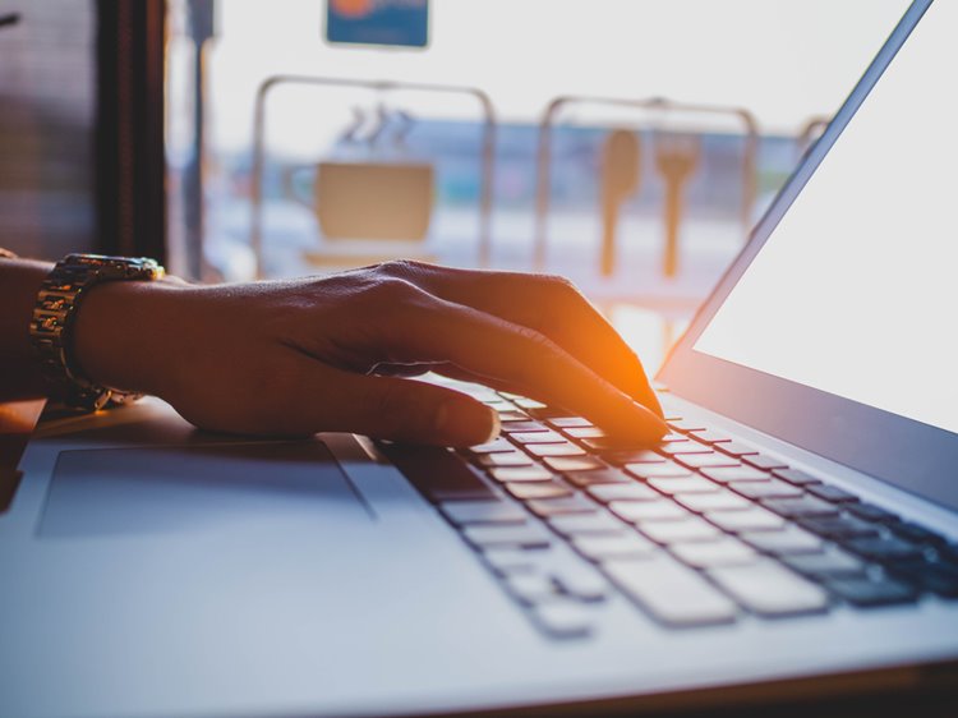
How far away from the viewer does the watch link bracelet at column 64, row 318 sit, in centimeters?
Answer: roughly 47 centimeters
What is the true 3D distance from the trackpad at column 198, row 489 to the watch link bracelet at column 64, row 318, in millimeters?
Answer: roughly 132 millimeters
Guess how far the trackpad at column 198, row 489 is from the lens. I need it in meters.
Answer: roughly 0.37 meters
